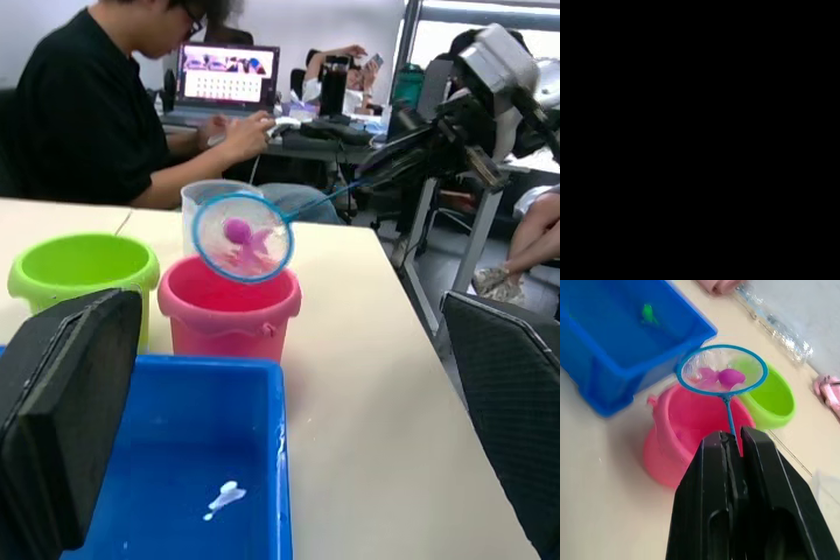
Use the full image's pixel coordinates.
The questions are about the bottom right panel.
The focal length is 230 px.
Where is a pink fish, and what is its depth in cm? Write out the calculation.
Position in the image: (731, 378)
Endpoints: (721, 382), (740, 372)
Size in the image = √((740 - 721)² + (382 - 372)²) = 21 px
Physical size ≈ 1.8 cm
Distance from the camera = focal length · physical size / size in the image = 230 · 1.8 / 21 = 19.7 cm
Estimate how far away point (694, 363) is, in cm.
20.0
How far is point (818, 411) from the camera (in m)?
0.62
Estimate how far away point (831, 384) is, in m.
0.68
